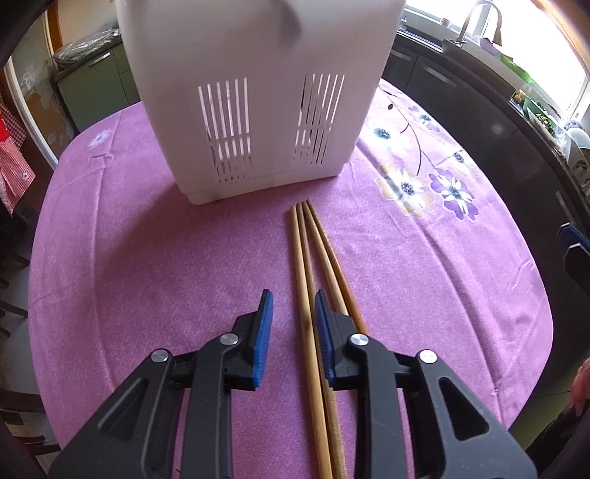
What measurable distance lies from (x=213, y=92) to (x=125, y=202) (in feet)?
0.457

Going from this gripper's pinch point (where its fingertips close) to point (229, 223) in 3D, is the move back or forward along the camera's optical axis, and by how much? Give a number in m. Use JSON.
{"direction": "forward", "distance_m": 0.030}

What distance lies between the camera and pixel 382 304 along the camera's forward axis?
14.2 cm

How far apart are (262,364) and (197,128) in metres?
0.118

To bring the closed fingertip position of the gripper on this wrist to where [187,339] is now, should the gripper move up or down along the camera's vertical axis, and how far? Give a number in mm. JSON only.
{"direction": "down", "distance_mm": 26}

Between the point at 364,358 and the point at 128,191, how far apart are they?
0.221m

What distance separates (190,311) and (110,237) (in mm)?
101

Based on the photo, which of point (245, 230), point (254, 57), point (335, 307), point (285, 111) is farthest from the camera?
point (245, 230)

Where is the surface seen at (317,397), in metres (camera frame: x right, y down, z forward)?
(0.015, 0.091, 0.110)

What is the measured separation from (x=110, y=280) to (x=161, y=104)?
13.1cm

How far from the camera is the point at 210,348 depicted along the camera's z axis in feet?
0.238

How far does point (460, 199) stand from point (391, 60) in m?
0.748

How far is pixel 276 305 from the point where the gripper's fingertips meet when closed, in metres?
0.013

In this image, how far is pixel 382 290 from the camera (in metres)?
0.147

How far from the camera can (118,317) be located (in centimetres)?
11.9

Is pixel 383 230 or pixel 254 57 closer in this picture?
pixel 254 57

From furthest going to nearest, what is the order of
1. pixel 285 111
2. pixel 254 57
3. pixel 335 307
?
pixel 335 307, pixel 285 111, pixel 254 57

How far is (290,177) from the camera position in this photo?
0.171m

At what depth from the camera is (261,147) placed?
0.133 meters

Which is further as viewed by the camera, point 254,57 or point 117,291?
point 117,291

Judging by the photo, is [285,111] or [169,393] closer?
[169,393]

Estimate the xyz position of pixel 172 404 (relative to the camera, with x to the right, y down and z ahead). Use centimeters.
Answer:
(-4.0, 5.3, 5.2)

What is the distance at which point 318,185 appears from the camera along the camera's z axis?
18.4cm

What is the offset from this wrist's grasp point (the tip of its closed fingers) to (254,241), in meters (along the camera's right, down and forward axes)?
(-0.026, -0.034, 0.025)

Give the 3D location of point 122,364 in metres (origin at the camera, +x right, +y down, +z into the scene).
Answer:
(-0.116, 0.084, 0.105)

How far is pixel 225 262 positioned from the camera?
0.482 feet

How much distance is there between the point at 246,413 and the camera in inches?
4.09
